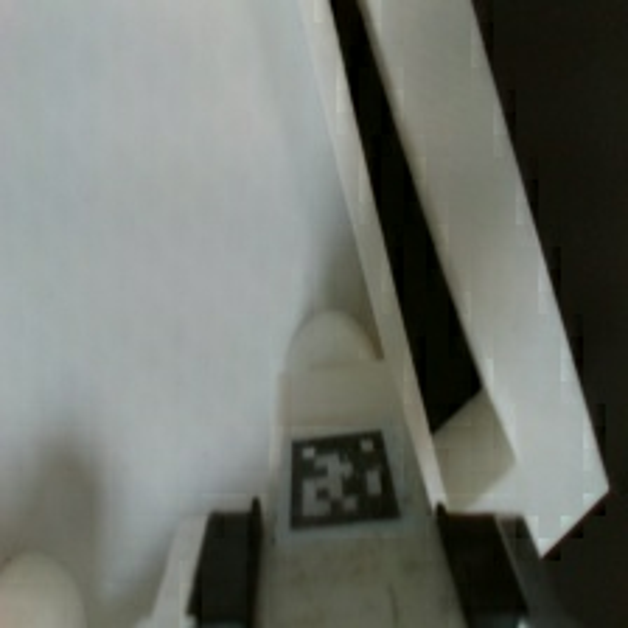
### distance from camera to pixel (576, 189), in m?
0.137 m

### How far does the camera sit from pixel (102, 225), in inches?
5.4 in

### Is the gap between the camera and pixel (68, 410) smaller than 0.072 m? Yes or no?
No

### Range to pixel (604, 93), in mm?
132 mm

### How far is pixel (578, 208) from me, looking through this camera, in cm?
13.8 cm

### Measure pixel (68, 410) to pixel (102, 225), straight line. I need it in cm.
3.3 cm

